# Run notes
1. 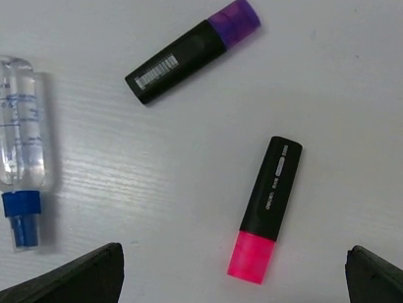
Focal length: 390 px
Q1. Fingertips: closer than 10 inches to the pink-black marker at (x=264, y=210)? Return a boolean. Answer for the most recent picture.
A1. true

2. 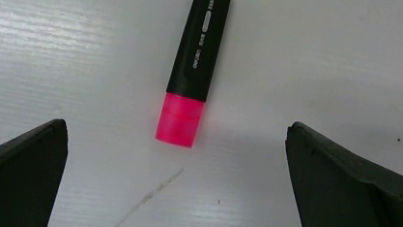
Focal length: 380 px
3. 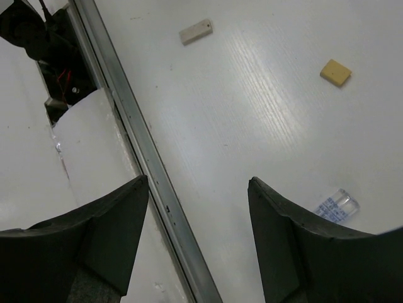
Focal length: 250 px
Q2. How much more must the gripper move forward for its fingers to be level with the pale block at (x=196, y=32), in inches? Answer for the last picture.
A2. approximately 12.6 inches

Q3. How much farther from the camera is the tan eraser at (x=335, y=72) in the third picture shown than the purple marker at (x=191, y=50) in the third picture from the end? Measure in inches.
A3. 2.2 inches

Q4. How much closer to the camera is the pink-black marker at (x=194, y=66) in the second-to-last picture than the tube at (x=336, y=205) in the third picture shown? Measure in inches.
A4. 2.2 inches

